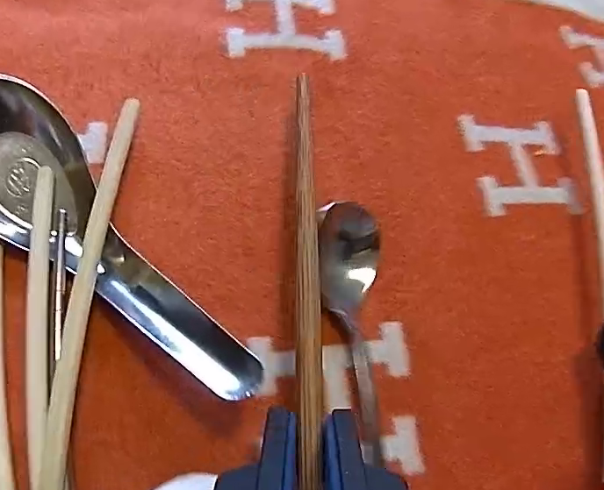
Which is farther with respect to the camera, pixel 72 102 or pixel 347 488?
pixel 72 102

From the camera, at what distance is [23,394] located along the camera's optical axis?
0.416 feet

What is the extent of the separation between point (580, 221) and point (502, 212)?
3.7 cm

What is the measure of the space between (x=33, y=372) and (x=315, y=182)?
10.2cm

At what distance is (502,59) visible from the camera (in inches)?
8.73

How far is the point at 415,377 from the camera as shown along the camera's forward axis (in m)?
0.151

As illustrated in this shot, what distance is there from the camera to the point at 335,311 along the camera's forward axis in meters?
0.151

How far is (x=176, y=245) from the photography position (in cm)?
15.4

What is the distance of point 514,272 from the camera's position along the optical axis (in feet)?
0.567

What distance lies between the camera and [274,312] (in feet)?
0.496

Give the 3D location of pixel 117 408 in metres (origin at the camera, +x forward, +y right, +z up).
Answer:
(0.131, -0.049, -0.042)

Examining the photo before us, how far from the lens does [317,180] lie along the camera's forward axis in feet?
0.567

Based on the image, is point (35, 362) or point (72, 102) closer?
point (35, 362)

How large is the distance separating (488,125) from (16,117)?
167 mm

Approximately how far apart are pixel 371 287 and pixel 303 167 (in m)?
0.041

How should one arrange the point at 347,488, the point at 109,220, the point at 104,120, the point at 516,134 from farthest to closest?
1. the point at 516,134
2. the point at 104,120
3. the point at 109,220
4. the point at 347,488

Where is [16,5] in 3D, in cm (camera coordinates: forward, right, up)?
(18.6, -11.7, 10.2)

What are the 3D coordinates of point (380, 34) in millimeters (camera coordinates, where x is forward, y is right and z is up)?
(211, 32, 88)

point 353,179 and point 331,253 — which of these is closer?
point 331,253

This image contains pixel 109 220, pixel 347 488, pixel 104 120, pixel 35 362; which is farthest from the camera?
pixel 104 120

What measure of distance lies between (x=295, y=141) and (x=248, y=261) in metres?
0.047

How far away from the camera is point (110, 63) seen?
17.9cm

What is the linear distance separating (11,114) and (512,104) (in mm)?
186
